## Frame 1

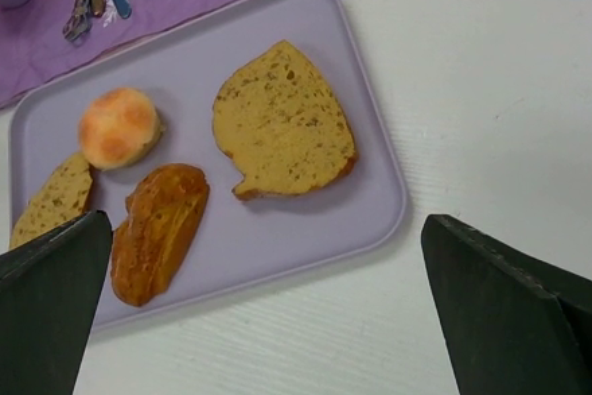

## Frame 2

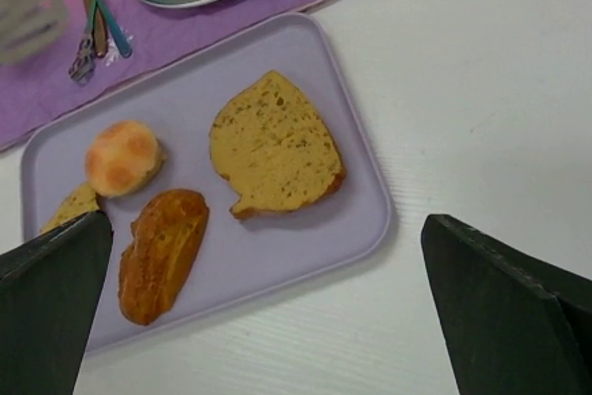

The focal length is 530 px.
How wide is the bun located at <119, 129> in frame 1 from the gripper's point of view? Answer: 6.6 cm
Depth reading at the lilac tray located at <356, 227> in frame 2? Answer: 36.8 cm
